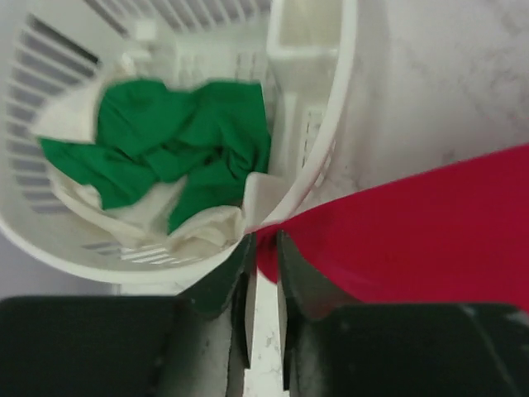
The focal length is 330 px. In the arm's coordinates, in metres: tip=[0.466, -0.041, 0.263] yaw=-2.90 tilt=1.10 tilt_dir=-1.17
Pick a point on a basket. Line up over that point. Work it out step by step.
Basket: pixel (293, 45)
Going straight down, the gripper lands at: (265, 240)
Gap right in the image ≈ -0.017 m (as if seen from straight overhead; perspective puts the point's pixel right of the landing spot)
Gap up in the image ≈ 0.209 m
Image right, in the arm's axes = (cos(yaw), sin(yaw)) = (cos(-2.90), sin(-2.90)) = (-0.971, -0.239)
Image up, in the arm's axes = (-sin(yaw), cos(yaw)) = (0.239, -0.971)
Move = gap right × image right + gap up × image up = -0.017 × (-0.971, -0.239) + 0.209 × (0.239, -0.971) = (0.066, -0.199) m
Target = tip + move = (0.466, -0.041) + (0.066, -0.199) = (0.532, -0.240) m
Length of the move = √(0.066² + (-0.199)²) = 0.210 m
Lined up before moving (within 0.02 m)? 0.210 ≥ 0.02, so no
